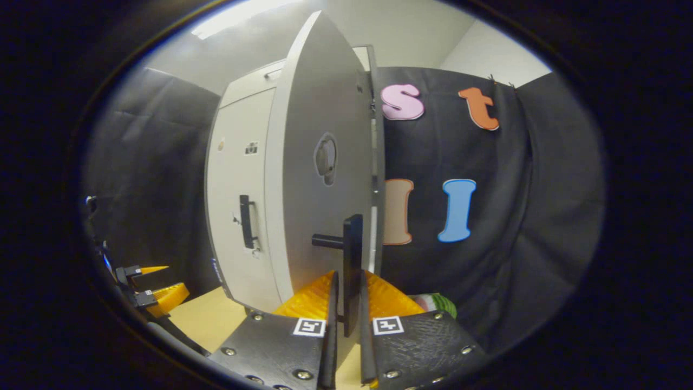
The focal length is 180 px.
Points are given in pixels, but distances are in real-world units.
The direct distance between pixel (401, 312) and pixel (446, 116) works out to 34.7 inches.
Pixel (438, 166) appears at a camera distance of 26.7 inches.
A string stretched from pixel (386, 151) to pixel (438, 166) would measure 9.6 inches.
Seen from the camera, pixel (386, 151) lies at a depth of 28.1 inches.
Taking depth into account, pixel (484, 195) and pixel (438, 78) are 28.7 inches apart.
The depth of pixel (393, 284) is 31.6 inches.
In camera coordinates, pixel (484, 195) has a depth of 25.0 inches.
